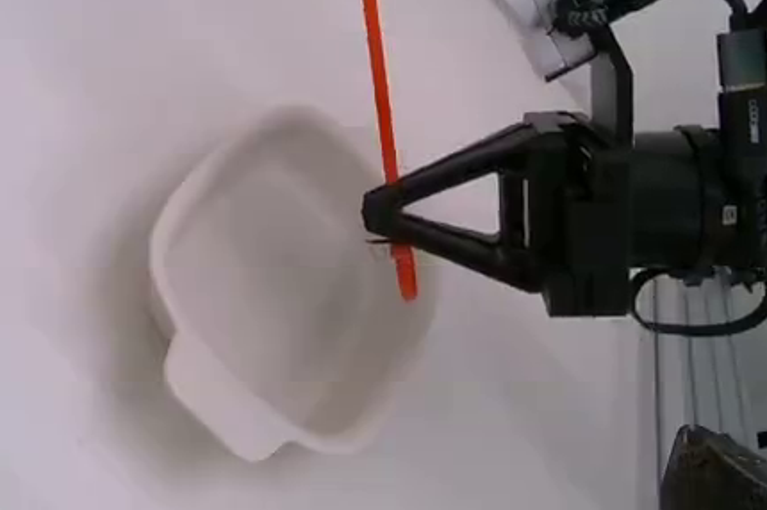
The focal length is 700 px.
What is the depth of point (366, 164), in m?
0.424
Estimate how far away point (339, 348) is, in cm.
38.3
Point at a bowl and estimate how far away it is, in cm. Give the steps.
Position in the image: (259, 320)
Edges: (214, 152), (352, 450)
Apparent size = √((352 − 214)² + (450 − 152)²) = 328 px
Actual size ≈ 15.5 cm
Depth = focal length × actual size / apparent size = 700 × 15.5 / 328 = 33.1 cm
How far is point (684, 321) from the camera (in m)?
0.671
